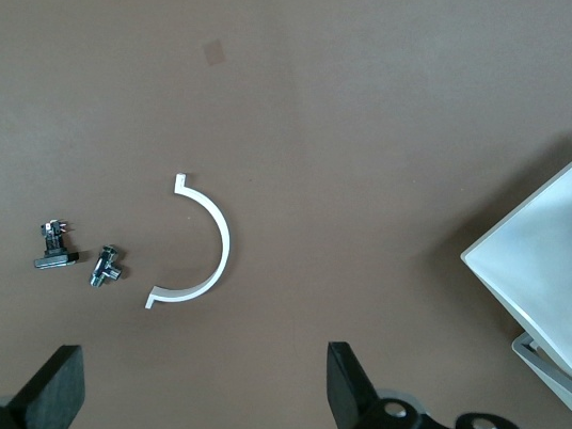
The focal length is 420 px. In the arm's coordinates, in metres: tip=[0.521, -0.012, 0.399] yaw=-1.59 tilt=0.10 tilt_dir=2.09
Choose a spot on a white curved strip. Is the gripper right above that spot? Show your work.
White curved strip: pixel (160, 294)
Where the gripper would land: (251, 201)
Offset right in the image ≈ -0.128 m
Offset up in the image ≈ -0.128 m
Image right, in the arm's axes = (cos(yaw), sin(yaw)) = (cos(-1.59), sin(-1.59)) = (-0.019, -1.000)
Image up, in the arm's axes = (-sin(yaw), cos(yaw)) = (1.000, -0.019)
Move = offset right × image right + offset up × image up = -0.128 × (-0.019, -1.000) + (-0.128) × (1.000, -0.019) = (-0.126, 0.130) m
Target = tip + move = (0.521, -0.012) + (-0.126, 0.130) = (0.395, 0.118) m
Length of the move = √((-0.126)² + 0.130²) = 0.181 m
Lined up (within 0.02 m)? 0.181 ≥ 0.02, so no
